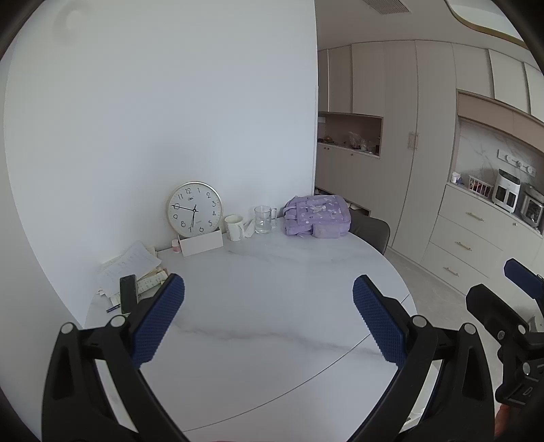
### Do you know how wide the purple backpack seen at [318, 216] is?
About 33.8 centimetres across.

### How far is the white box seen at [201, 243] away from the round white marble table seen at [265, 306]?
Best guess: 40.9 centimetres.

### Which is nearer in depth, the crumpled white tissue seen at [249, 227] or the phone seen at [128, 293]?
I'd say the phone.

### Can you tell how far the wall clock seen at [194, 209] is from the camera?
The camera is 89.2 centimetres from the wall clock seen at [194, 209].

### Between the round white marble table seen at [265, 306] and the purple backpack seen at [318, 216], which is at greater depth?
The purple backpack is further away.

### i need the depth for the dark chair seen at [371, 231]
It's roughly 97.7 centimetres from the lens.

